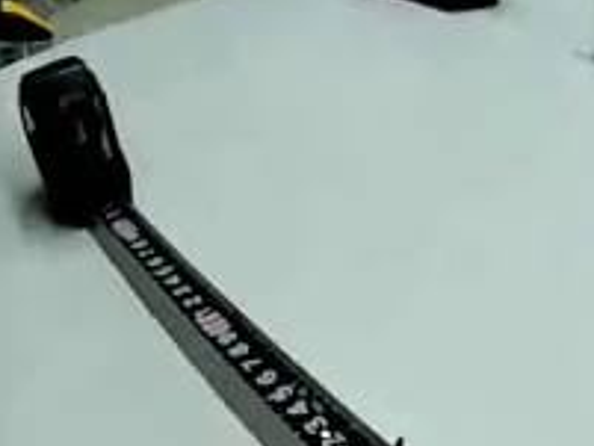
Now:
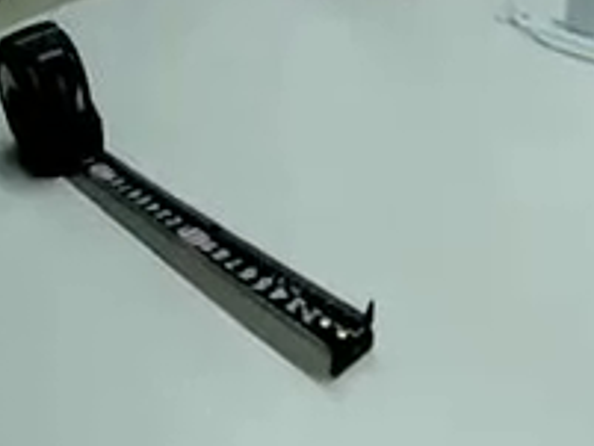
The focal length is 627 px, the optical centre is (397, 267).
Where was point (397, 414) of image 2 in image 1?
out of view
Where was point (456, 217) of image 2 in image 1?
[515, 307]
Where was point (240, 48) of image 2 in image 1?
[294, 83]
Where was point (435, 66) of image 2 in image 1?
[507, 111]
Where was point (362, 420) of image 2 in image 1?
out of view
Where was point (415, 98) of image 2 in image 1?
[480, 151]
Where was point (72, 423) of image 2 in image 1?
out of view
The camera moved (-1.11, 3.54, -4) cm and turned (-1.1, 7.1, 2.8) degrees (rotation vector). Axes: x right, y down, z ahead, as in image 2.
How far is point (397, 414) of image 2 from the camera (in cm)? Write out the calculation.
In image 1: out of view, so can't triangulate
Depth by eye ≈ 22.3 cm
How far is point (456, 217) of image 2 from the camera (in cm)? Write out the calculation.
In image 1: (515, 307)
Lens distortion: small
Corrected for the turn = (515, 307) rotated by (1.1, -7.1, -2.8) degrees = (437, 291)
Shift in y = 291 - 217 = 74 px
Pixels from centre = 291 - 267 = 24 px
Depth = (focal length · move down - pixels from centre · move ahead) / shift = (627 · 3.54 - 24 · (-4)) / 74 = (2219.58 - (-96)) / 74 = 2315.58 / 74 = 31.3 cm
